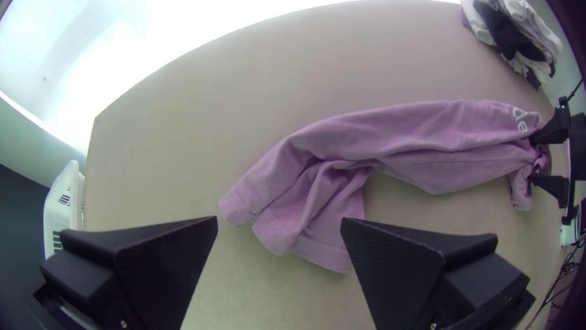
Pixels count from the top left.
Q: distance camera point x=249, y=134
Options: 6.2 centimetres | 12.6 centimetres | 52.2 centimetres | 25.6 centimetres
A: 25.6 centimetres
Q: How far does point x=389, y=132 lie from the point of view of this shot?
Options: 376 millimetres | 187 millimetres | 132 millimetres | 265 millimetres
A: 187 millimetres
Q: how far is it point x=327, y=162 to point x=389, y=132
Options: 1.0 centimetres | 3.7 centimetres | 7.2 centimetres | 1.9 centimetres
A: 7.2 centimetres
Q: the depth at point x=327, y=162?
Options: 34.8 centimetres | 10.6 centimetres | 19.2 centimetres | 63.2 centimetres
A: 19.2 centimetres
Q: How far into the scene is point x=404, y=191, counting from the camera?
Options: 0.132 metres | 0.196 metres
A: 0.196 metres
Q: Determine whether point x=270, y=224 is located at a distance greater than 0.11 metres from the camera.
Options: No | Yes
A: Yes
